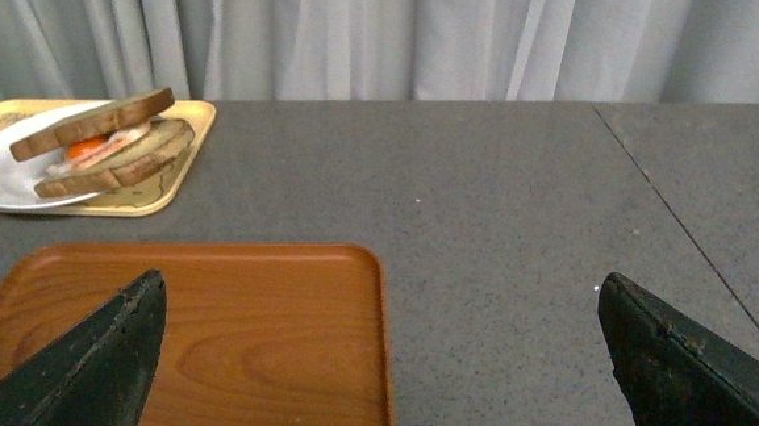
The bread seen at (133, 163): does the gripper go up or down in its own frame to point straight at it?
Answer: down
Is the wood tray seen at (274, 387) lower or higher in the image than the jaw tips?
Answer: lower
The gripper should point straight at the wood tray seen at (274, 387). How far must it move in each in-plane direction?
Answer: left: 52 millimeters, down: 230 millimeters
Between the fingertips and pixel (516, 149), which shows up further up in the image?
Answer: pixel (516, 149)
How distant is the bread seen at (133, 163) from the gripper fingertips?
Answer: approx. 432 millimeters
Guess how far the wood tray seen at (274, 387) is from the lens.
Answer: approx. 348 millimeters
